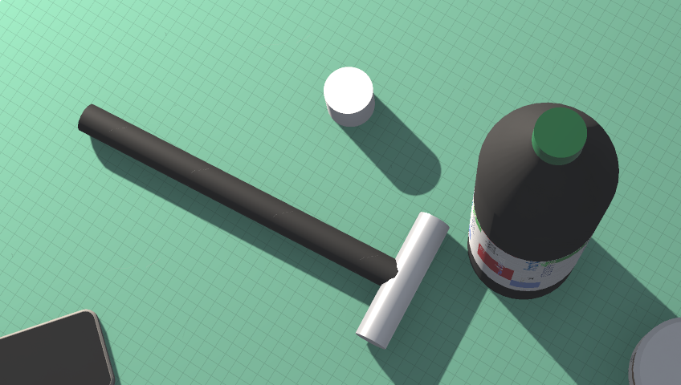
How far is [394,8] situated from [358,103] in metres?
0.106

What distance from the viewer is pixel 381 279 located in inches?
39.37

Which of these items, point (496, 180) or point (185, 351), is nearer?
point (496, 180)

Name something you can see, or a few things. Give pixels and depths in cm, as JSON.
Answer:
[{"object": "hammer", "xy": [288, 221], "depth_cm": 101.3}, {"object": "bottle", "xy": [539, 197], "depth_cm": 76.1}]

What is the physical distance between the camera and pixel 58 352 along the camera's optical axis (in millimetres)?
1017

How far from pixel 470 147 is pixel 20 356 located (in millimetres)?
402

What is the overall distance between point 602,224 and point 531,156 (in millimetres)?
297

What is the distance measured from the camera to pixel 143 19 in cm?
109.3

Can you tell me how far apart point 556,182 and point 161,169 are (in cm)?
39.8

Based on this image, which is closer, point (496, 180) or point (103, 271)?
point (496, 180)

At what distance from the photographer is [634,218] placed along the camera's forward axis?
1.020m

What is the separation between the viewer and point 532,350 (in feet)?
3.280

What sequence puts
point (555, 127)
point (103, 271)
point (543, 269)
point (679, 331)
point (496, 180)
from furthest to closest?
point (103, 271)
point (679, 331)
point (543, 269)
point (496, 180)
point (555, 127)

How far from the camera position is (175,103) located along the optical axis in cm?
107.1

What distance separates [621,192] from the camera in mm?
1026

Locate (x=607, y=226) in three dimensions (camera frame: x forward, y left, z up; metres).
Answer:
(1.020, -0.215, -0.027)

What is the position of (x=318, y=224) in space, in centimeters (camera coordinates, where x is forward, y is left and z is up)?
(101.3, 1.8, -2.6)

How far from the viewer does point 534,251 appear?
830mm
